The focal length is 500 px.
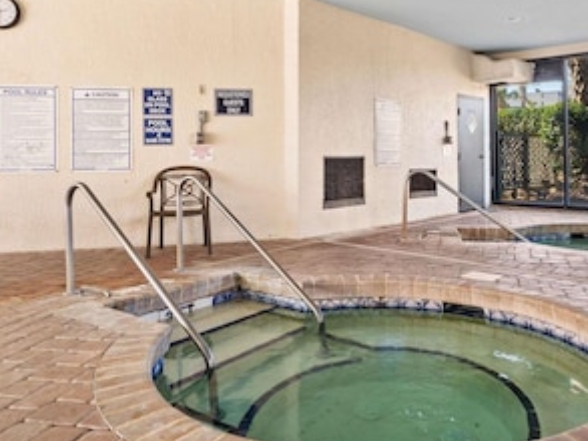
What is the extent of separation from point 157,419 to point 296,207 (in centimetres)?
376

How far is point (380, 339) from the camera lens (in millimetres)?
3361

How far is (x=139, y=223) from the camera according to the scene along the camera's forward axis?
549 centimetres

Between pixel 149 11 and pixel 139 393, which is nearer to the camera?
pixel 139 393

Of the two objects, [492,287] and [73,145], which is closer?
[492,287]

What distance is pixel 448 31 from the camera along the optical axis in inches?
253

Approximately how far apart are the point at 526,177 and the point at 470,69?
2087 mm

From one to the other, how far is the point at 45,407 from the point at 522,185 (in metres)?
7.81

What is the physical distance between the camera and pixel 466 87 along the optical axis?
7.60 metres

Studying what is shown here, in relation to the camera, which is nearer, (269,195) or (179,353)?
(179,353)

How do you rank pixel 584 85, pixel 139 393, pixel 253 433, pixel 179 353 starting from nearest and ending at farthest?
pixel 139 393
pixel 253 433
pixel 179 353
pixel 584 85

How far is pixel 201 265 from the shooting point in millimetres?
4442

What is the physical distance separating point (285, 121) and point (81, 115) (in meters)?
2.04

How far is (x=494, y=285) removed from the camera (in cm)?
336

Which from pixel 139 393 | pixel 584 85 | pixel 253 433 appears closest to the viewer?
pixel 139 393

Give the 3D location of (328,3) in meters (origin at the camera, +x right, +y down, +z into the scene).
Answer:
(0.41, -2.46, 5.36)

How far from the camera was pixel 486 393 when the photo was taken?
267 cm

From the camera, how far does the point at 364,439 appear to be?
93.1 inches

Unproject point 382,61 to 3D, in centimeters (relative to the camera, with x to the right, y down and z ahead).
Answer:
(116, -207, 613)

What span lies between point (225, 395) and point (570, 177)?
682 centimetres

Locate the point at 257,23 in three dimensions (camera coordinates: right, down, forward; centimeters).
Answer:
(-36, -216, 529)

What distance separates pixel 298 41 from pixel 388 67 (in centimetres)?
156

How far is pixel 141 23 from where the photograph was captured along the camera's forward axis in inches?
205
